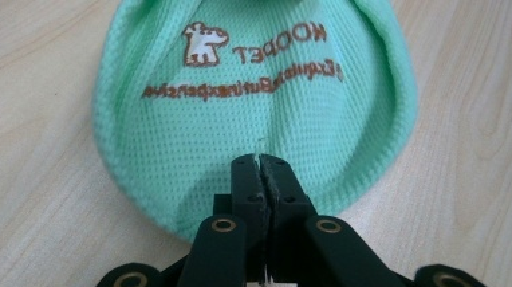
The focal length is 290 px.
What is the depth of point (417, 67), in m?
0.146
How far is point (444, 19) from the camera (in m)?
0.160
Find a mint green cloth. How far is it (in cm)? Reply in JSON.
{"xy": [236, 77], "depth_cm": 11.0}
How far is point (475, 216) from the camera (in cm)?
12.5
